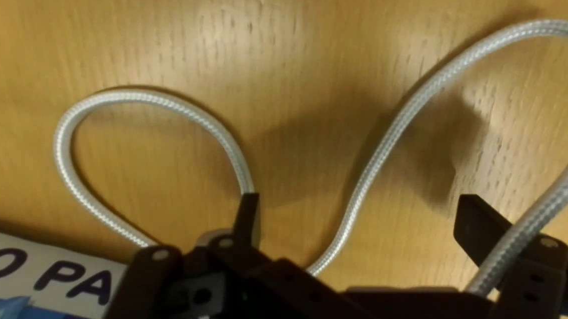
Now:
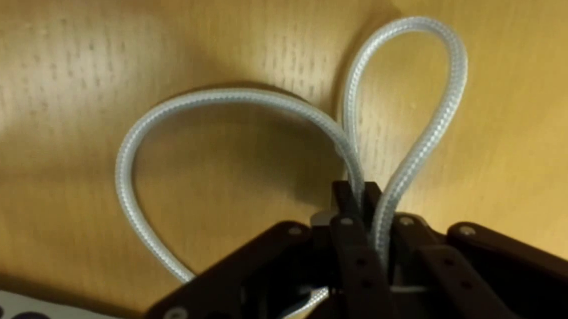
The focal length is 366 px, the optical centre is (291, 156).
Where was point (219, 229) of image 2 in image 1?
hidden
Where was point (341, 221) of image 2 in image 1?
on the gripper
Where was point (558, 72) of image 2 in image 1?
out of view
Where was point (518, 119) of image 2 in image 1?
[560, 169]
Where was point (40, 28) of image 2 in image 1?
[64, 64]
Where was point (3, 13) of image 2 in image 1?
[37, 53]
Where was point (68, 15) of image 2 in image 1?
[84, 53]
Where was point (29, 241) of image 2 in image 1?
[69, 229]
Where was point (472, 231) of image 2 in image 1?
on the gripper
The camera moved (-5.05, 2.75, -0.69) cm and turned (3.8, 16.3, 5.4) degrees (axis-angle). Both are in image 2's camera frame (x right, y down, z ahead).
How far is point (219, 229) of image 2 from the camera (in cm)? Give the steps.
Match in image 1: hidden, so can't triangulate
Depth: about 17.9 cm
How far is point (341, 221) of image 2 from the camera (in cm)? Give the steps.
Match in image 1: it moves with the camera, so can't triangulate
Depth: about 12.7 cm
